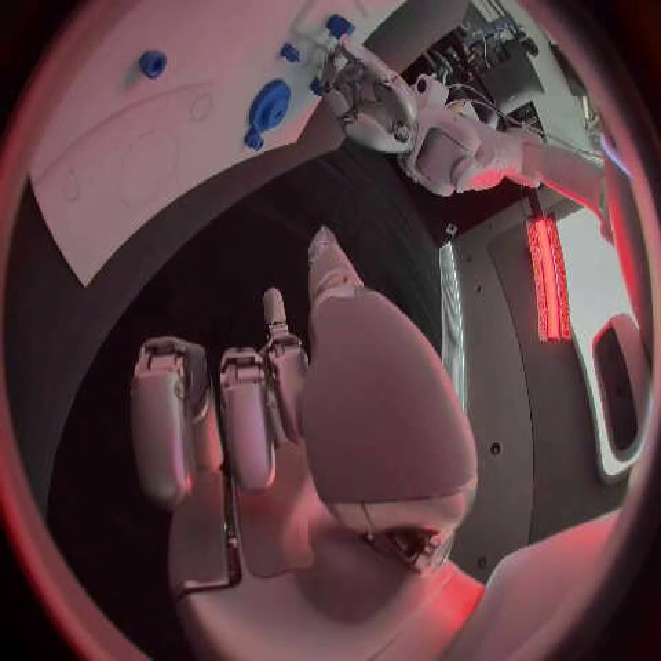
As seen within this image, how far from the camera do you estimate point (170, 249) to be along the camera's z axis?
20.2cm

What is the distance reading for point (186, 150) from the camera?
0.381 ft

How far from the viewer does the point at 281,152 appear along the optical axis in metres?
0.303

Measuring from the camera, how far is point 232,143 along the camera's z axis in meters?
0.166
